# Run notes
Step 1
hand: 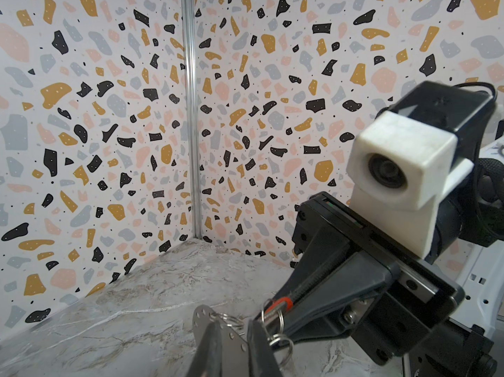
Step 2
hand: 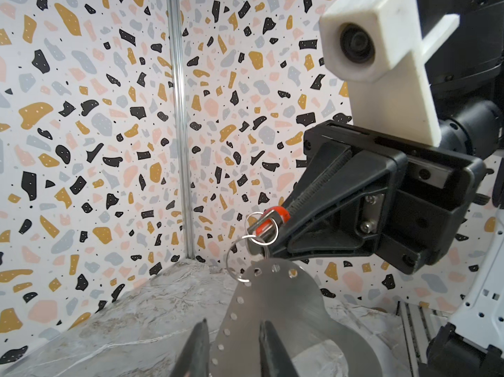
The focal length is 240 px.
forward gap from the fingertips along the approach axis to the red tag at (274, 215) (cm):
5.2
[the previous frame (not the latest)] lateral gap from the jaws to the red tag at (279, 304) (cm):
2.6 right
